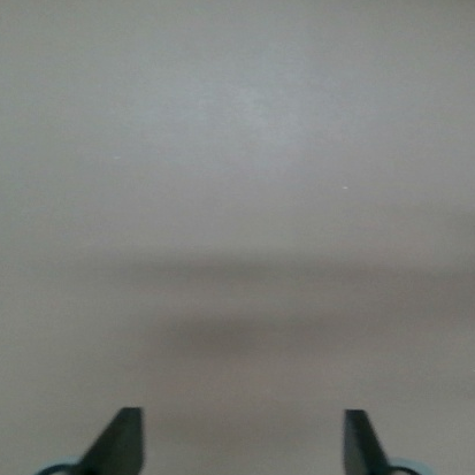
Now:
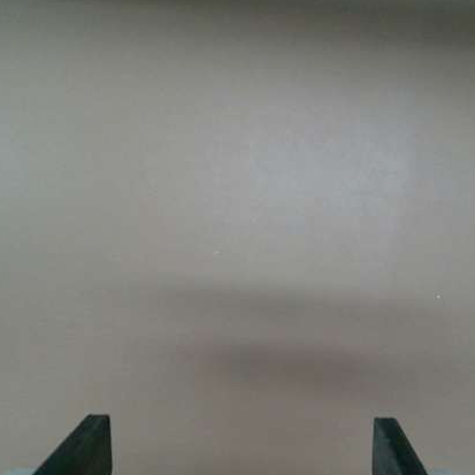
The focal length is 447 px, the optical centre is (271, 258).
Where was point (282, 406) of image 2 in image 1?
[202, 308]
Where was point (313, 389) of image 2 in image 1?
[231, 288]
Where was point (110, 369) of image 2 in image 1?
[19, 290]
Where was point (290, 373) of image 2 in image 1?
[206, 274]
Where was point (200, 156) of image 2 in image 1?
[88, 52]
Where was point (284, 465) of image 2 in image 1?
[210, 365]
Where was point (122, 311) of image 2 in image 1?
[23, 227]
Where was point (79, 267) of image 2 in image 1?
out of view
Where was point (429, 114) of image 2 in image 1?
out of view
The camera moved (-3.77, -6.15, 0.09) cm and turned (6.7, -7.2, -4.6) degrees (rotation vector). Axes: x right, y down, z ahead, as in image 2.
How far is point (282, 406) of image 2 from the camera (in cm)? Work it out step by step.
Same point in image 1: (202, 308)
Lens distortion: small
With the camera's turn undone = (202, 308) rotated by (-6.7, 7.2, 4.6) degrees = (252, 357)
Disparity in y = 357 − 406 = -49 px
Pixels from centre = 357 − 258 = 99 px
Depth = (focal length × move down − pixels from centre × move ahead) / disparity = (447 × (-6.15) − 99 × 0.09) / (-49) = (-2749.05 − 8.91) / (-49) = -2757.96 / (-49) = 56.3 cm
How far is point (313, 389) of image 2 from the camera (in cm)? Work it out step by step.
Same point in image 1: (231, 288)
Lens distortion: small
With the camera's turn undone = (231, 288) rotated by (-6.7, 7.2, 4.6) degrees = (283, 340)
Disparity in y = 340 − 389 = -49 px
Pixels from centre = 340 − 258 = 82 px
Depth = (focal length × move down − pixels from centre × move ahead) / disparity = (447 × (-6.15) − 82 × 0.09) / (-49) = (-2749.05 − 7.38) / (-49) = -2756.43 / (-49) = 56.3 cm
